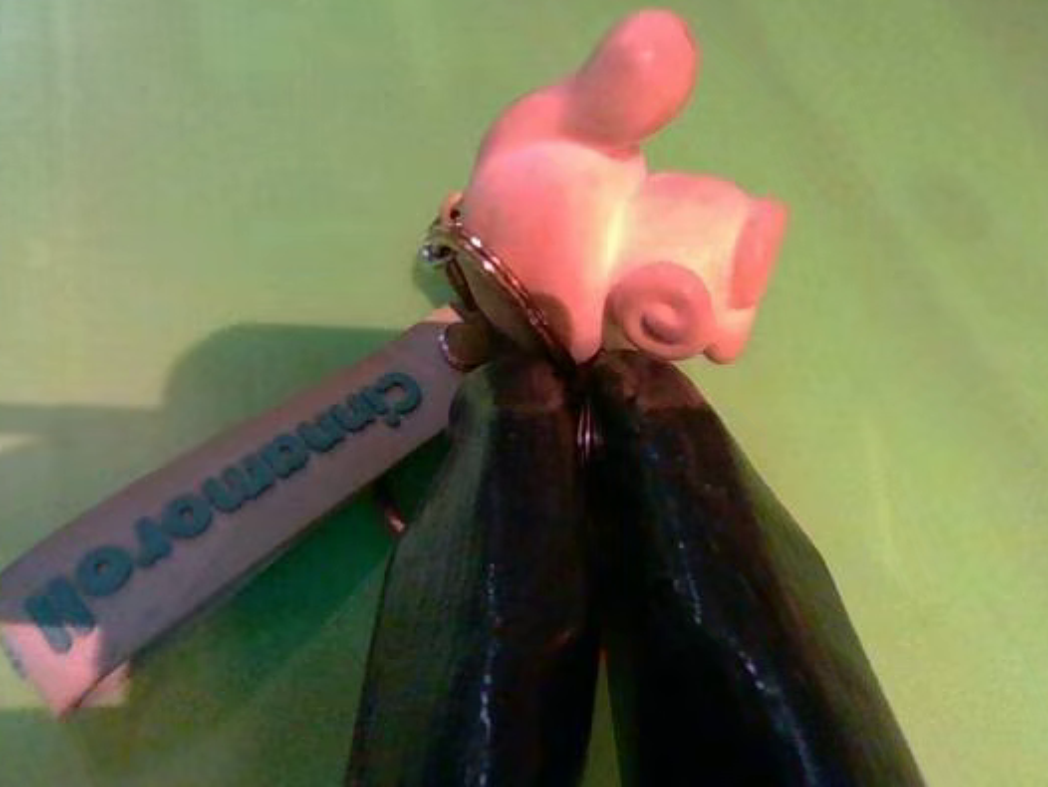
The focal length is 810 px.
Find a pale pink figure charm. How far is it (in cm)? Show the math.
Location: (634, 258)
Endpoints: (538, 89), (738, 351)
Size in pixels = sqrt((738 - 538)**2 + (351 - 89)**2) = 330 px
Physical size ~ 4.1 cm
Depth = focal length * physical size / size in pixels = 810 * 4.1 / 330 = 10.1 cm
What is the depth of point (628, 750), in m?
0.065
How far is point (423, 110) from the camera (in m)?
0.141
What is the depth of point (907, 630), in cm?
10.6
